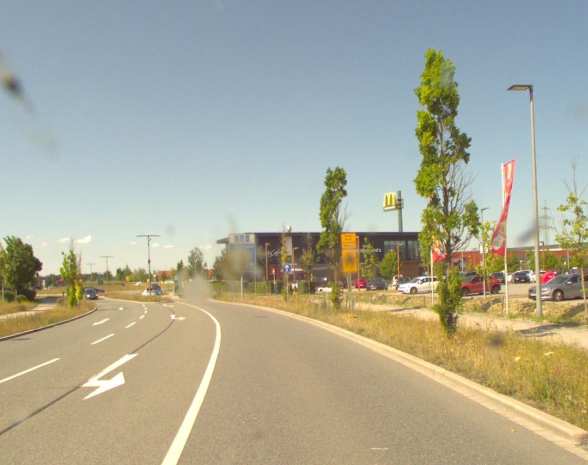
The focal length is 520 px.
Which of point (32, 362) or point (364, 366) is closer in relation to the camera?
point (364, 366)

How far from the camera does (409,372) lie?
8776mm

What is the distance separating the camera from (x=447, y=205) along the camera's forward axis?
12386 millimetres

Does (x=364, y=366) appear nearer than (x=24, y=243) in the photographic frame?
Yes

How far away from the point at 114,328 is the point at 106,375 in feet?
38.5

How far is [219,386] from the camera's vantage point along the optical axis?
761 centimetres

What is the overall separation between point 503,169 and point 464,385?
18.7 meters

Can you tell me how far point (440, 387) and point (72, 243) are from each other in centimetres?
3677

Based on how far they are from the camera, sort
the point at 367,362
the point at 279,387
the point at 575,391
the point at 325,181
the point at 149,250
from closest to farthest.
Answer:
the point at 575,391, the point at 279,387, the point at 367,362, the point at 325,181, the point at 149,250

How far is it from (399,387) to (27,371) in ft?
22.5

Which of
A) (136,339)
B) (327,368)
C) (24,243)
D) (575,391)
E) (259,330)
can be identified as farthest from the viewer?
(24,243)

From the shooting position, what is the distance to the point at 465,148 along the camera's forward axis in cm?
1259

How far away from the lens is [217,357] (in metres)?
10.8

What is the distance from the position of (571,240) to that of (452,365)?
14669mm

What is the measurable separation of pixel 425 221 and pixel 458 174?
1.40 meters

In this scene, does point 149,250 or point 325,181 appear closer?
point 325,181

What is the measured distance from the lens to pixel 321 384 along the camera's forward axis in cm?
772

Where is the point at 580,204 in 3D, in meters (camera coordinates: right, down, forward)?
(10.86, -0.97, 20.93)

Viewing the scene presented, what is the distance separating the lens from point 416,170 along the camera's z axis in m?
12.3

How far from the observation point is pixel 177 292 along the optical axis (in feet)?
247

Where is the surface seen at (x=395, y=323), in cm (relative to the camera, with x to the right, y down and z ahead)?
(296, 271, 1559)

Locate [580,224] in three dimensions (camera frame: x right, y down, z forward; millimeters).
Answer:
(10803, -231, 20732)

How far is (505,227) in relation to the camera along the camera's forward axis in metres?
23.3
